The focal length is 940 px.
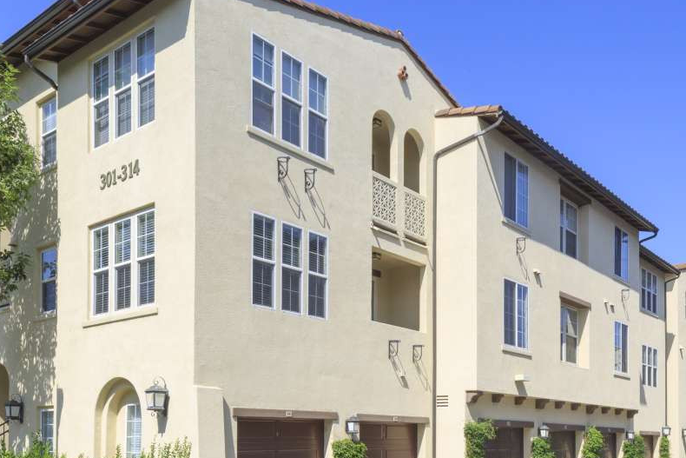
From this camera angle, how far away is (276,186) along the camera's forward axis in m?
17.8

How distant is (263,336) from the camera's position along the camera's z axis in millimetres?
16969

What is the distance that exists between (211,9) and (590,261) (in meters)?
16.7

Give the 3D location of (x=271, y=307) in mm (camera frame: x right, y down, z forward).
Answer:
(-1321, 1443, 17301)

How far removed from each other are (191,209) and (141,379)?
10.4ft

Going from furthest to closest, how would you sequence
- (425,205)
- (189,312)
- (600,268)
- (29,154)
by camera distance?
1. (600,268)
2. (425,205)
3. (29,154)
4. (189,312)

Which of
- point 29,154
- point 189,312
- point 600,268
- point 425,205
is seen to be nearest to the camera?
point 189,312

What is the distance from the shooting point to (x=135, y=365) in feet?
54.7

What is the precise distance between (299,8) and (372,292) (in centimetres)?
647

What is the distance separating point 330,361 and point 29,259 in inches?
268

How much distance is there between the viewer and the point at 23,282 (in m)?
20.4

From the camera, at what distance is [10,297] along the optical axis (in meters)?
20.7

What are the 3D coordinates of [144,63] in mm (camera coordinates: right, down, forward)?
(-3747, -3134, 17826)

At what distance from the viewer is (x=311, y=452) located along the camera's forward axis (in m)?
18.4

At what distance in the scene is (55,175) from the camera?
19.9 meters

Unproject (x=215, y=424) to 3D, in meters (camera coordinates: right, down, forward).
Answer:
(-2.11, 3.25, 15.57)

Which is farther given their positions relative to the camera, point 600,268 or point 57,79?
point 600,268

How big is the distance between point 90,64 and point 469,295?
994cm

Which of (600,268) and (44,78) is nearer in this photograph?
(44,78)

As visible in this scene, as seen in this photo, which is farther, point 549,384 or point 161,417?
point 549,384

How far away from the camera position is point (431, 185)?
75.8 ft

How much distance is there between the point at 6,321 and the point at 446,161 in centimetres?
1095

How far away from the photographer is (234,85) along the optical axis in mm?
17198
